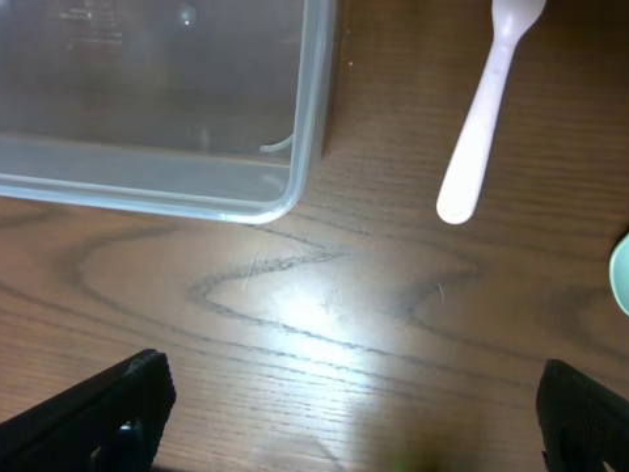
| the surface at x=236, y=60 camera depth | 9.8 in |
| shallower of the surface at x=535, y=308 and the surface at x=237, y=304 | the surface at x=535, y=308 |
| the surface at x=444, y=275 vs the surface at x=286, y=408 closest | the surface at x=444, y=275 |
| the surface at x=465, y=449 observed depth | 11.3 in |
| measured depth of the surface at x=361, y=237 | 10.3 in |
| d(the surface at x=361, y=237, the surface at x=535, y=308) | 4.6 in |
